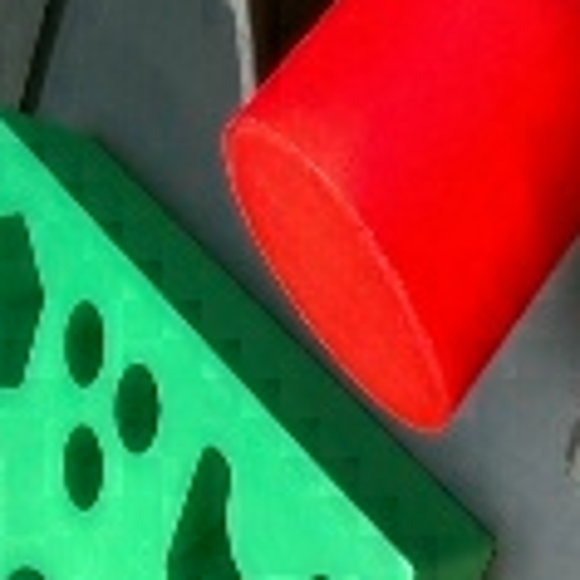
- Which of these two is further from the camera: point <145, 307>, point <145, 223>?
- Point <145, 223>.
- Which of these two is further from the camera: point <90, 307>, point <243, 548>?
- Point <90, 307>.
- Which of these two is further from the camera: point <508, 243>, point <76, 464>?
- Point <76, 464>.
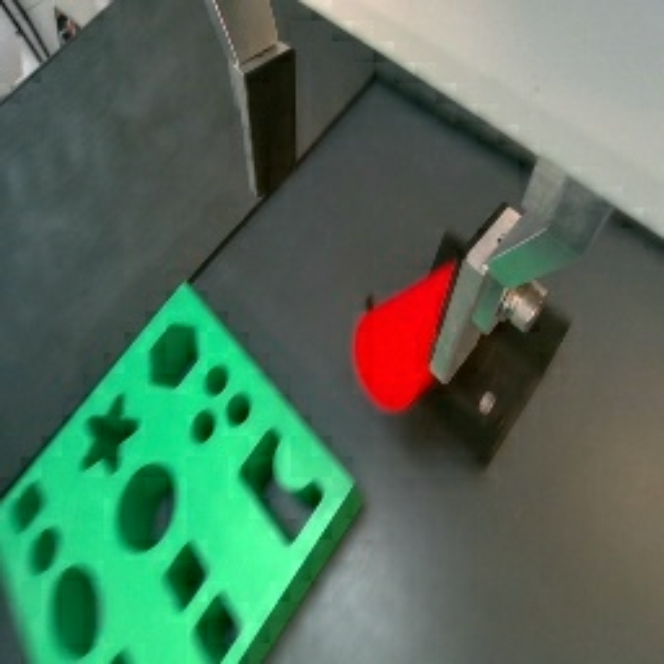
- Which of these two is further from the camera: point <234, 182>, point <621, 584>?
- Point <234, 182>.
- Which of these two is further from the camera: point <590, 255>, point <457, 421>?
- Point <590, 255>.
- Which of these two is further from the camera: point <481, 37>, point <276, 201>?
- Point <276, 201>.
